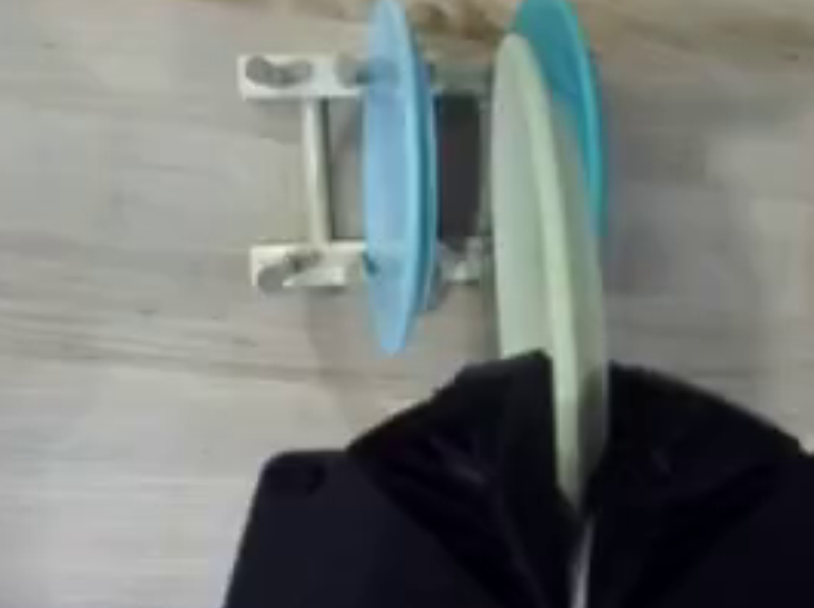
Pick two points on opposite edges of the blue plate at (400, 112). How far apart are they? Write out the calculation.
Physical size ~ 10.4 cm
Opposite edges: (400, 4), (400, 348)
Apparent size = 348 - 4 = 344 px
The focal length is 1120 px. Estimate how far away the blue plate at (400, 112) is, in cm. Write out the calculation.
Depth = focal length * physical size / apparent size = 1120 * 10.4 / 344 = 33.9 cm
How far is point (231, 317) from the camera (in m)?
0.424
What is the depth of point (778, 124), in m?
0.443
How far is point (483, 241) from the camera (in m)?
0.417
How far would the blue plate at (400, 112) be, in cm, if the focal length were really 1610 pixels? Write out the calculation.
Depth = focal length * physical size / apparent size = 1610 * 10.4 / 344 = 48.7 cm
